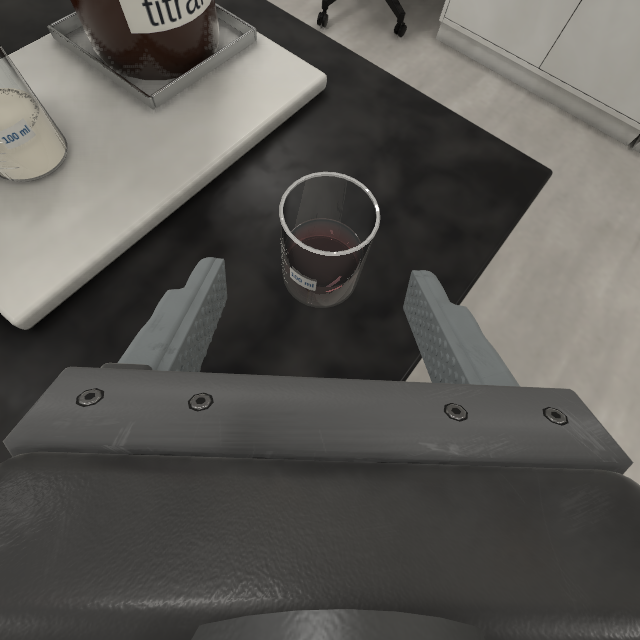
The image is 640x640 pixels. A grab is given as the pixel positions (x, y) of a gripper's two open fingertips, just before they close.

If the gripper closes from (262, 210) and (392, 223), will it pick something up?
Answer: Yes

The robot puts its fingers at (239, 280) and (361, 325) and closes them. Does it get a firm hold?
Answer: No

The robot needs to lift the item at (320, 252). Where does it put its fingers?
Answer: [[262, 233], [387, 254]]

